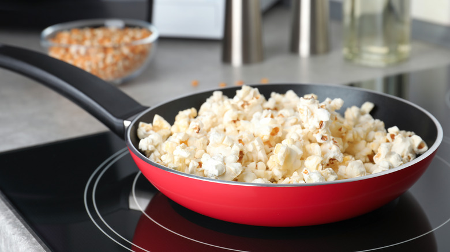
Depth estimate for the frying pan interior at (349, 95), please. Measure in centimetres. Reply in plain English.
Along the camera's viewing axis, the frying pan interior at (349, 95) is 61.1 centimetres out.

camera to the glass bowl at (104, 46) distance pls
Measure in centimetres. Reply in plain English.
Seen from the camera, the glass bowl at (104, 46) lies at a depth of 84.8 centimetres.

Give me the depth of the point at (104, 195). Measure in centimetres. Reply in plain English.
From where the picture was taken, the point at (104, 195) is about 56.9 centimetres away.

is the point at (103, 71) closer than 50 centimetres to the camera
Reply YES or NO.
NO.

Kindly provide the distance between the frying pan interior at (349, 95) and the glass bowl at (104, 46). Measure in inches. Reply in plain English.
Going straight from the frying pan interior at (349, 95) to the glass bowl at (104, 46) covers 13.3 inches.

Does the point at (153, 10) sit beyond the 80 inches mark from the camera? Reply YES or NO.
NO.

